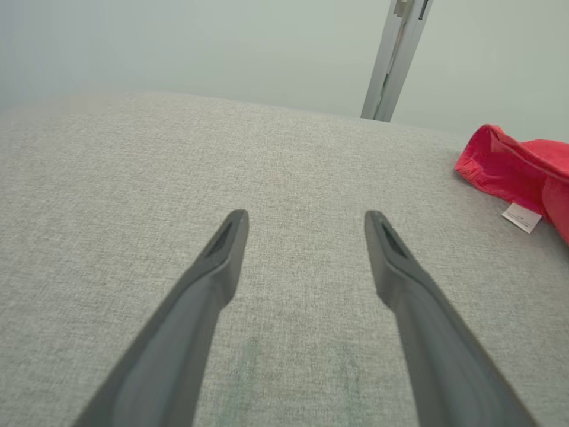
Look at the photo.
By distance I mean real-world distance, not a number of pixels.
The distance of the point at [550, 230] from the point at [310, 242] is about 8.4 inches.
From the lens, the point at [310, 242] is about 7.9 inches away.
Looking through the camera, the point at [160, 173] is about 9.5 inches away.
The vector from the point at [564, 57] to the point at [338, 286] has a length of 29.4 inches.
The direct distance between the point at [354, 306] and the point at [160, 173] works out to 7.2 inches.
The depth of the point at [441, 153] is 12.5 inches.
